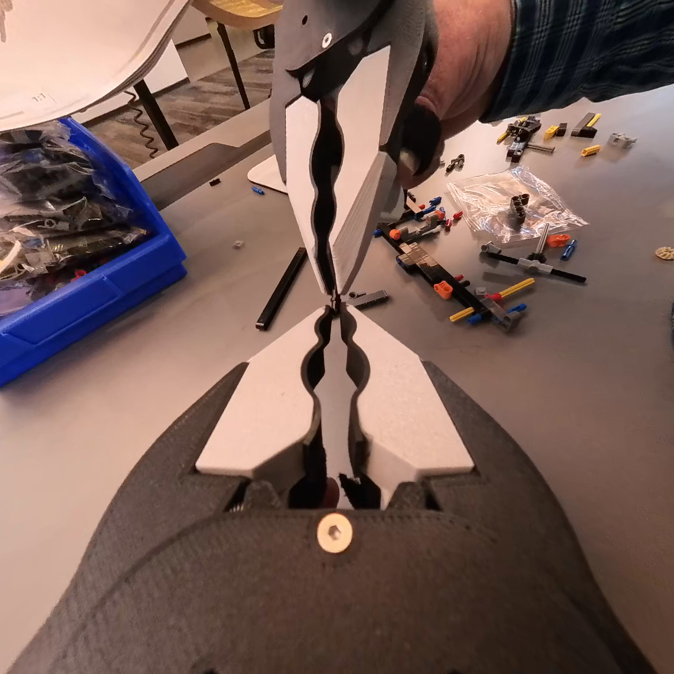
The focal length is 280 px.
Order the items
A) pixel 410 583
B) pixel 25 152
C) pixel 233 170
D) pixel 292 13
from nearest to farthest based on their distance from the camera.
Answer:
pixel 410 583, pixel 292 13, pixel 25 152, pixel 233 170

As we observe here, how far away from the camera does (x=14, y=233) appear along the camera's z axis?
0.719ft

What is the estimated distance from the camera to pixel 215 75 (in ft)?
12.568

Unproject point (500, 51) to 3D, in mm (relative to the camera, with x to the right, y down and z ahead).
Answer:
(91, -159, 157)

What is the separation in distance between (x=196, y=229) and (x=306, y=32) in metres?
0.263

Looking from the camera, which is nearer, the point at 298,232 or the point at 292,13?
the point at 292,13

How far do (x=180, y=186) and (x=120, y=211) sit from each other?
0.205m

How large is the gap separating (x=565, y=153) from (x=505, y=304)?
252 millimetres

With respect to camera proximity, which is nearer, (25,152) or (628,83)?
(628,83)

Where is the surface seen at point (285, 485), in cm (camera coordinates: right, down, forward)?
(-1.3, 3.7, 7.1)

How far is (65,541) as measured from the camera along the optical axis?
0.547 ft

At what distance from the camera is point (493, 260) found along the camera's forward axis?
248 mm

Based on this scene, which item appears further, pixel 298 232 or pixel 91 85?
pixel 298 232

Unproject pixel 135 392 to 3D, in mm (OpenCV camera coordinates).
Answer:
(-157, 43, 221)

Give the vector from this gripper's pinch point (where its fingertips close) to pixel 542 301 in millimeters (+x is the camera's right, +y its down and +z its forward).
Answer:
(156, -11, 64)

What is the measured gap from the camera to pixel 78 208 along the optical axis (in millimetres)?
237

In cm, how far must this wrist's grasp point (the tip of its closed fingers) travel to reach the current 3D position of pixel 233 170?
39.8

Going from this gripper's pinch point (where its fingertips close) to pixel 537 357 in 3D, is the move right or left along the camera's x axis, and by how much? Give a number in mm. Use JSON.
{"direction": "right", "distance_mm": 135}

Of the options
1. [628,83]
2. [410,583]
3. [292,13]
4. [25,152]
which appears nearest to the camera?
[410,583]

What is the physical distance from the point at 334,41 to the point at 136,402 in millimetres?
253

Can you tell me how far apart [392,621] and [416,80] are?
0.162 metres

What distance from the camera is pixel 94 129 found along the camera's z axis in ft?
10.158

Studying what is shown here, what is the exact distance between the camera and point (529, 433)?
165 mm

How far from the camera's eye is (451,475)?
6.3 cm

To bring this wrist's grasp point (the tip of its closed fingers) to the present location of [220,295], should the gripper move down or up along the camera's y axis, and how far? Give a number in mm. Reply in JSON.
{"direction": "up", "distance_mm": 25}

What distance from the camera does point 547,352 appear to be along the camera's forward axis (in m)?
0.192

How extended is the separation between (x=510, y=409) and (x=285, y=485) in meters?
0.158
